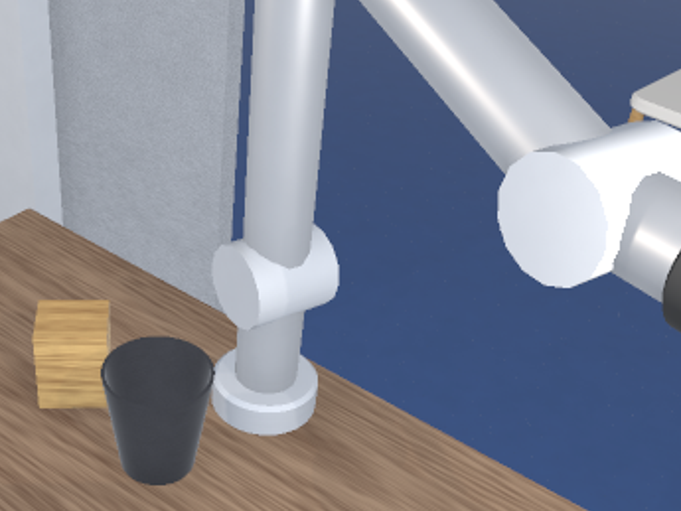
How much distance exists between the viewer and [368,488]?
81.8 cm

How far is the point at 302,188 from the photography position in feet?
2.455

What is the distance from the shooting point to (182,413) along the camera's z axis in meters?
0.738

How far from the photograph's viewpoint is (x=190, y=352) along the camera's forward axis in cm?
79.7

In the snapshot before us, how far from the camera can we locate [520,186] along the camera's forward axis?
532 millimetres

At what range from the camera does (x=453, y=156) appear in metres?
2.916

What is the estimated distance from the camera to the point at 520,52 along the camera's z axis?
55.3 centimetres
